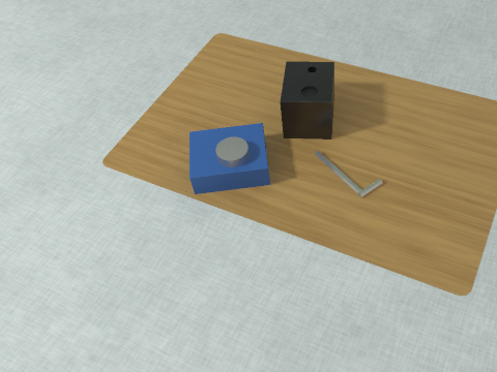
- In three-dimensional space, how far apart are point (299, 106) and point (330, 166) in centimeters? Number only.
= 7.0
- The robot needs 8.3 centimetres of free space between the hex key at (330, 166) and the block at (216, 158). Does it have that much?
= No
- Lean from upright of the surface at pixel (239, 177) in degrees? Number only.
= 1
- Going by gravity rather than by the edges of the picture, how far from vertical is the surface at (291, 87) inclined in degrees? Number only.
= 90
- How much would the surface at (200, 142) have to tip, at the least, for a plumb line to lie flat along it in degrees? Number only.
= 90
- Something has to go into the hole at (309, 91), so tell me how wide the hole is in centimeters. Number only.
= 1.8
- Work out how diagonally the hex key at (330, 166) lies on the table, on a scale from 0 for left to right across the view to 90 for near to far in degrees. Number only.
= 56
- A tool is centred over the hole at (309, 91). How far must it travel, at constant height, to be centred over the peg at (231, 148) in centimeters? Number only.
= 10.0
